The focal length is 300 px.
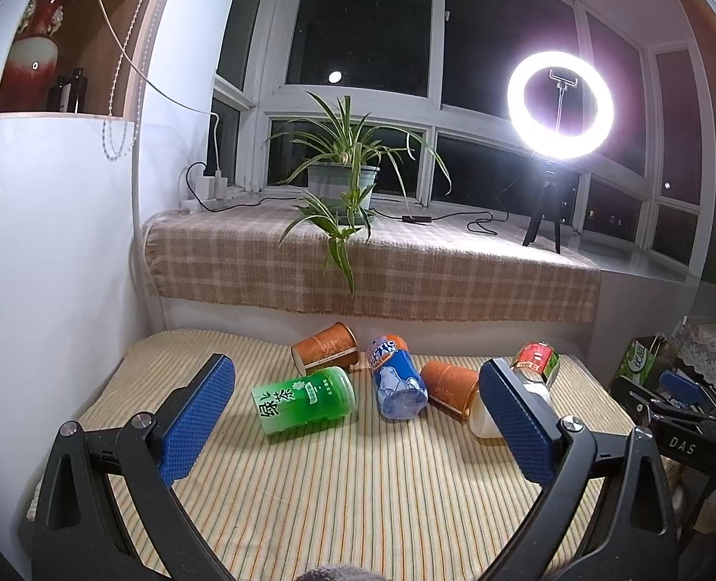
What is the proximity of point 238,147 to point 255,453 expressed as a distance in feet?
3.357

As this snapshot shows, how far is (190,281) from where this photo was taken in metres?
0.454

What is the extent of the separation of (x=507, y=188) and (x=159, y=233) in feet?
4.020

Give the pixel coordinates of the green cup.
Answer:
(305,400)

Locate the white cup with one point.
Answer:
[482, 419]

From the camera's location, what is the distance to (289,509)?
0.737 feet

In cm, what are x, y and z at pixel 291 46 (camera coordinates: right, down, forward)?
(-24.4, -89.9, 80.6)

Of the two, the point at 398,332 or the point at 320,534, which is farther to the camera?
the point at 398,332

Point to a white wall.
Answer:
(38,259)

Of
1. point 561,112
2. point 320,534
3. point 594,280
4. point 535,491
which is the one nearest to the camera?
point 320,534

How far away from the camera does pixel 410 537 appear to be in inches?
8.26

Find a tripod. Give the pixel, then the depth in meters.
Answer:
(559, 109), 0.416 meters

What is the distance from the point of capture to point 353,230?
0.412 metres

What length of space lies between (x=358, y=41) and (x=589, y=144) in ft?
2.926

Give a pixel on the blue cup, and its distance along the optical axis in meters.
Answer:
(397, 380), 0.347 meters

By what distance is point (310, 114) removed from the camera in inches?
37.31

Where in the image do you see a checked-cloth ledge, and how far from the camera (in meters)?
(368, 269), 0.467 meters

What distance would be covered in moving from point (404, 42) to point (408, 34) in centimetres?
5.2

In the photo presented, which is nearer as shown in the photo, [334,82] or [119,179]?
[119,179]

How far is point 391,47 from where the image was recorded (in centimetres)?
84.0

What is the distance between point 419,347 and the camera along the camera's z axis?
0.530 metres

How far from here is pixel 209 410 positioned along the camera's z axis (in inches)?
3.30

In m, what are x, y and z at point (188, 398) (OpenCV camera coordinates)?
(-0.051, 0.033, 0.076)
